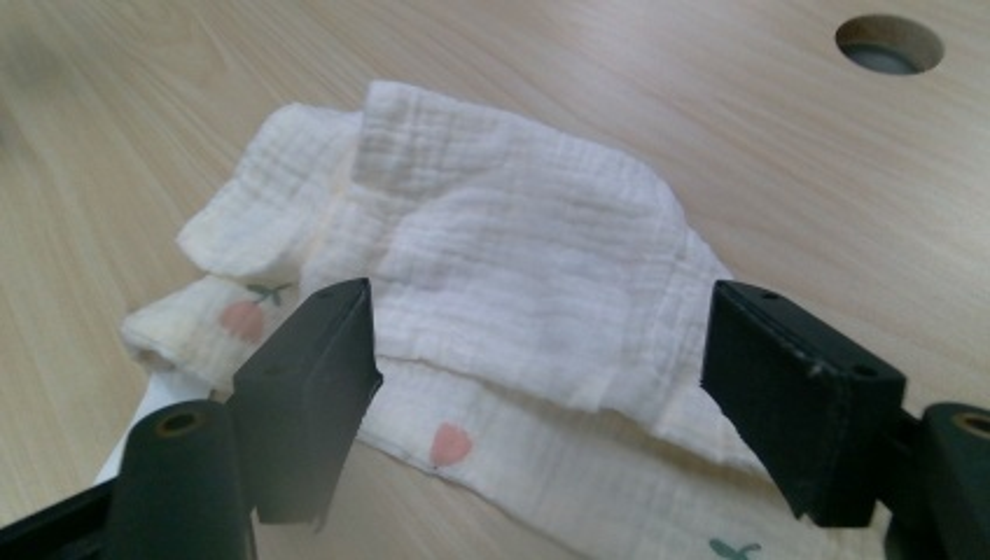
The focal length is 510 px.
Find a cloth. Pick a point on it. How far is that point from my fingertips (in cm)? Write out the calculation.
Where the fingertips would meet: at (534, 309), depth ≈ 11.2 cm
Cloth: at (524, 246), depth ≈ 19.8 cm
Forward = object depth - fingertip depth = 19.8 - 11.2 = 8.6 cm
Right of the fingertips ≈ 0.3 cm
Down from the fingertips ≈ -1.9 cm
Distance = √(forward² + right² + down²) = √(8.6² + 0.3² + (-1.9)²) = 8.8 cm
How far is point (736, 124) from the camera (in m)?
0.243
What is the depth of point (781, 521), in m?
0.158
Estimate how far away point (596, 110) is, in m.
0.256
